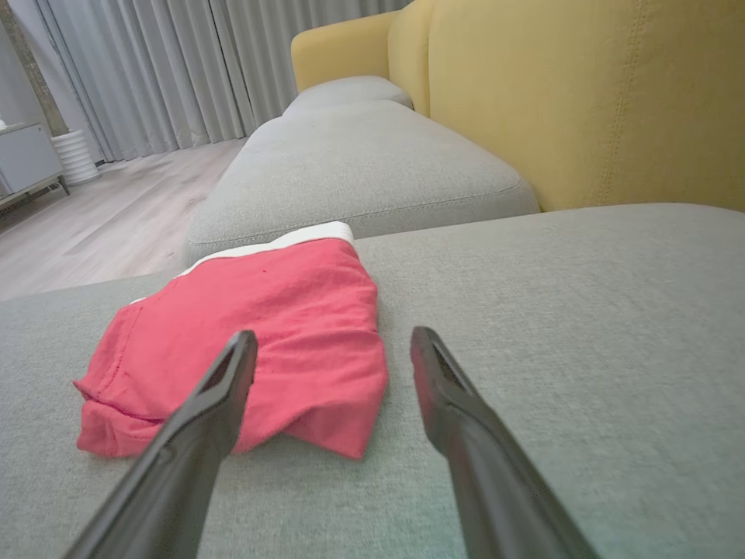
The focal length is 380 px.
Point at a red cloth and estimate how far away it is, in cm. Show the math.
Location: (292, 293)
Endpoints: (99, 346), (384, 348)
Size in the image = √((384 − 99)² + (348 − 346)²) = 285 px
Real size ≈ 16.4 cm
Depth = focal length × real size ÷ size in the image = 380 × 16.4 ÷ 285 = 21.9 cm
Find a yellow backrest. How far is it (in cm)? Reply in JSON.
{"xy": [643, 102], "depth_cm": 40.9}
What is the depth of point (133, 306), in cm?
24.8
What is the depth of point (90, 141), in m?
3.397
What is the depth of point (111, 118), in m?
3.332
